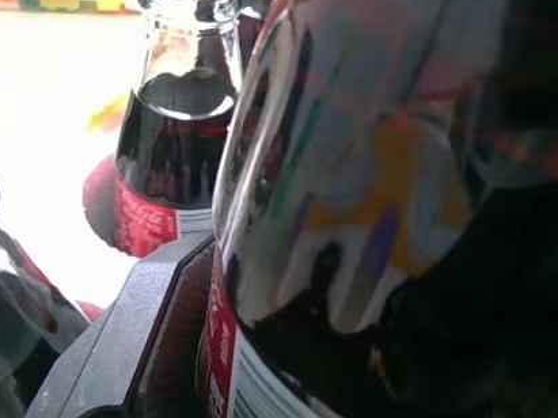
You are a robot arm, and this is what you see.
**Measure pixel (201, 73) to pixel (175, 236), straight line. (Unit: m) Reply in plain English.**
0.053 m or so.

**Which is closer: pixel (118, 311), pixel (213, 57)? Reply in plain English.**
Going with pixel (118, 311).

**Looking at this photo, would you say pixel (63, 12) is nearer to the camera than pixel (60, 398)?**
No.

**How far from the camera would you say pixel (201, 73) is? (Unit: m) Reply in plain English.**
0.152 m, roughly.

